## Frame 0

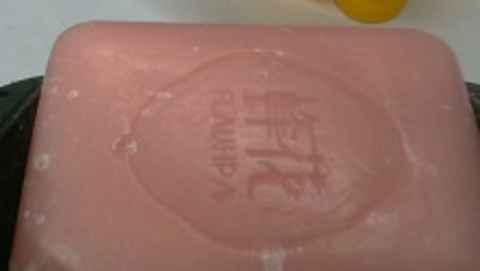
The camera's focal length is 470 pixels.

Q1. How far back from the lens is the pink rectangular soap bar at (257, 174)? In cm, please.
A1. 7.2 cm

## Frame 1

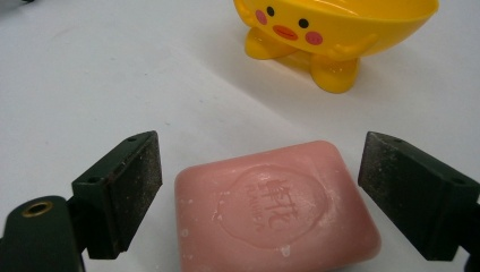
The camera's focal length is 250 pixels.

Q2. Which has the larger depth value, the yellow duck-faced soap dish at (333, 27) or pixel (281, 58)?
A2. pixel (281, 58)

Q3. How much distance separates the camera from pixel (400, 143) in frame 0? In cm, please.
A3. 7.7 cm

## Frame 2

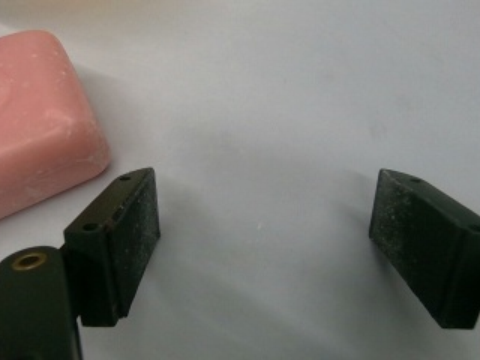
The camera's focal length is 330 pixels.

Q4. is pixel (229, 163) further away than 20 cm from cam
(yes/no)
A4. no

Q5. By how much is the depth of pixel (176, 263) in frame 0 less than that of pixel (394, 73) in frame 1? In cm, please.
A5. 10.7 cm

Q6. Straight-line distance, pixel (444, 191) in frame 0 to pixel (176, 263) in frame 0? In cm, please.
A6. 4.2 cm

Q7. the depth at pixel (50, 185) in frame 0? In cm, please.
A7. 7.0 cm

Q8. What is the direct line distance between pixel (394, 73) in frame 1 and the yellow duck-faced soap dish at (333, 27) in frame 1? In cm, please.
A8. 8.0 cm

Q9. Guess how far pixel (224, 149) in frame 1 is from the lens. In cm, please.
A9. 14.6 cm

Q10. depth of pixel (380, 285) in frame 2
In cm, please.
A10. 9.9 cm

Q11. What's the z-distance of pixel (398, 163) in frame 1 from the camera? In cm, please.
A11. 7.7 cm

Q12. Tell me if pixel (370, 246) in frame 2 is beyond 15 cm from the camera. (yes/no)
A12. no

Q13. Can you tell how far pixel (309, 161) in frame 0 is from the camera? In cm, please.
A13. 7.4 cm

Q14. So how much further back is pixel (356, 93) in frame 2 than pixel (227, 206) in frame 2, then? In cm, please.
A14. 2.4 cm

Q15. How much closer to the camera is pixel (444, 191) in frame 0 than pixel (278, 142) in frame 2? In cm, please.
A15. 4.7 cm

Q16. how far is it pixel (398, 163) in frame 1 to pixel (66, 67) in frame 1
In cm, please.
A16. 22.9 cm

